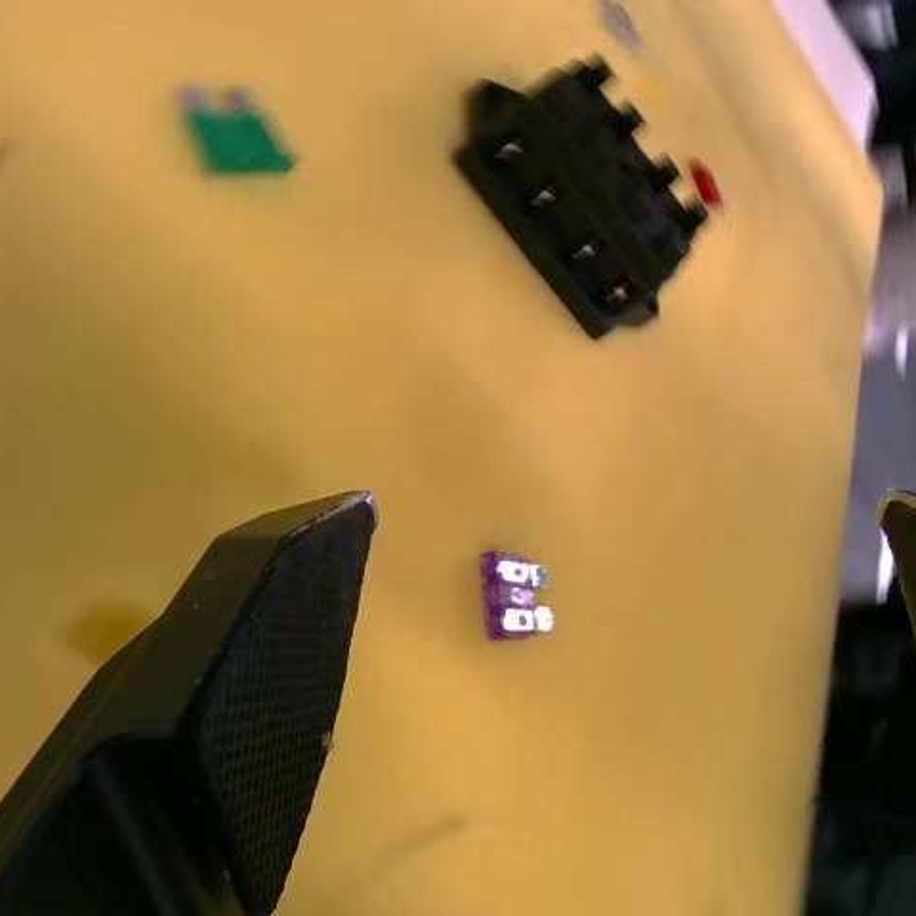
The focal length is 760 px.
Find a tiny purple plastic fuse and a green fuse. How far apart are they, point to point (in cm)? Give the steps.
Tiny purple plastic fuse: pixel (514, 615), depth ≈ 15.1 cm
Green fuse: pixel (239, 144), depth ≈ 14.4 cm
Gap in the image plane ≈ 10.6 cm
Depth gap = 15.1 - 14.4 = 0.7 cm
Distance = √(gap in the image plane² + depth gap²) = √(10.6² + 0.7²) = 10.6 cm
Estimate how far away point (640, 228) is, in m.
0.200
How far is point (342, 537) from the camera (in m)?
0.088
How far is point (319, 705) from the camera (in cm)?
8.0
